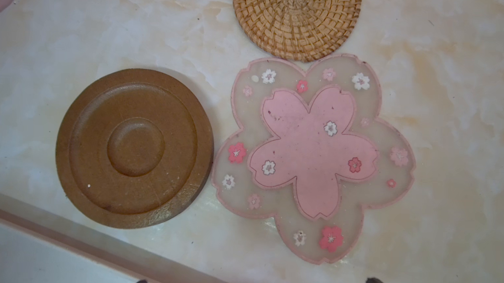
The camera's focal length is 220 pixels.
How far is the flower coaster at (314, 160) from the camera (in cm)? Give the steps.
True size ≈ 14.9 cm
Opposite edges: (232, 92), (395, 201)
Size in the image = √((395 - 232)² + (201 - 92)²) = 196 px
Distance = focal length · true size / size in the image = 220 · 14.9 / 196 = 16.7 cm
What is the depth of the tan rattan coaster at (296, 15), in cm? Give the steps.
True size ≈ 9.8 cm
Opposite edges: (238, 20), (356, 20)
Size in the image = 356 - 238 = 118 px
Distance = focal length · true size / size in the image = 220 · 9.8 / 118 = 18.3 cm
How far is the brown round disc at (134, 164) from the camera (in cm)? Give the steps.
True size ≈ 10.9 cm
Opposite edges: (134, 69), (134, 227)
Size in the image = 227 - 69 = 158 px
Distance = focal length · true size / size in the image = 220 · 10.9 / 158 = 15.2 cm
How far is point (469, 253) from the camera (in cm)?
16.5
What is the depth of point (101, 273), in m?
0.153
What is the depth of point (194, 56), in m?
0.180
